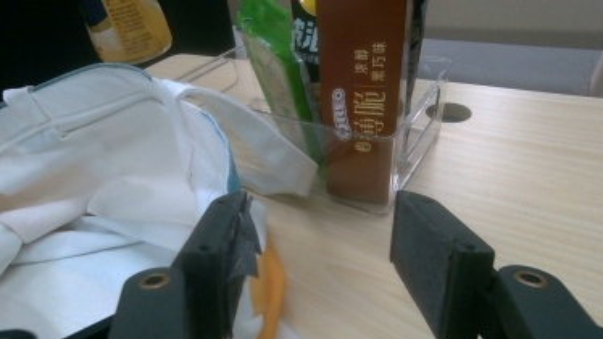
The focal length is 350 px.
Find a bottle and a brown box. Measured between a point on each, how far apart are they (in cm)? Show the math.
Bottle: pixel (128, 28), depth ≈ 25.8 cm
Brown box: pixel (361, 25), depth ≈ 20.9 cm
Difference in the image plane ≈ 16.5 cm
Depth difference = 25.8 - 20.9 = 4.9 cm
Distance = √(difference in the image plane² + depth difference²) = √(16.5² + 4.9²) = 17.2 cm
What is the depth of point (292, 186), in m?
0.24
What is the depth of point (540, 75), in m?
1.75
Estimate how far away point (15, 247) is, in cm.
28.7
